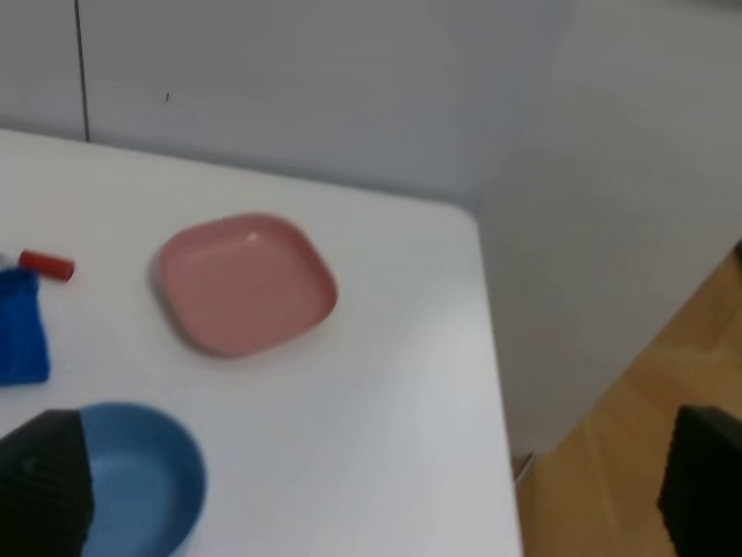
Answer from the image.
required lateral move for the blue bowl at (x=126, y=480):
left
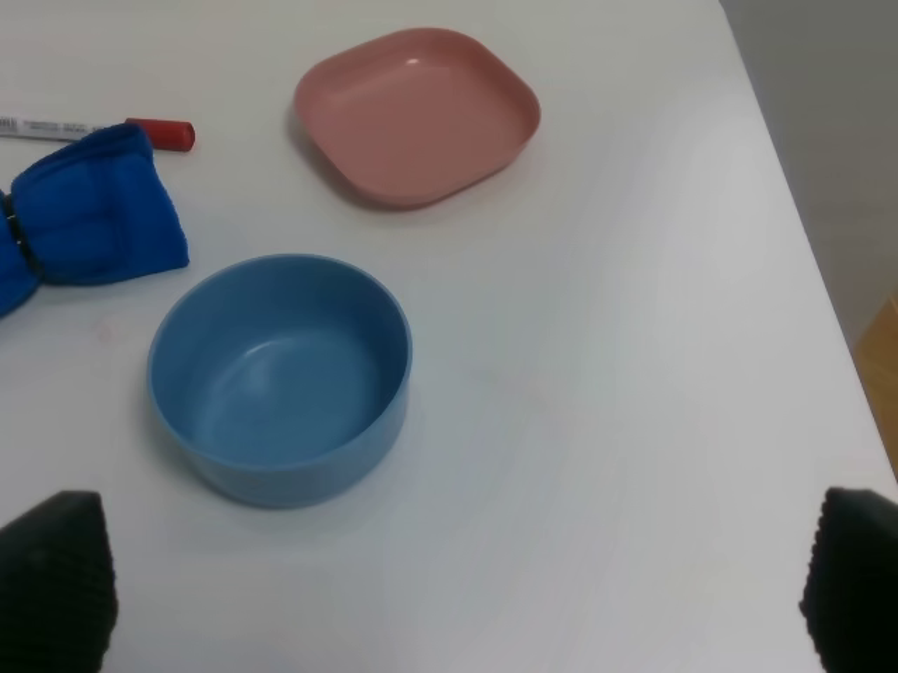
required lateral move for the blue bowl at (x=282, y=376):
left
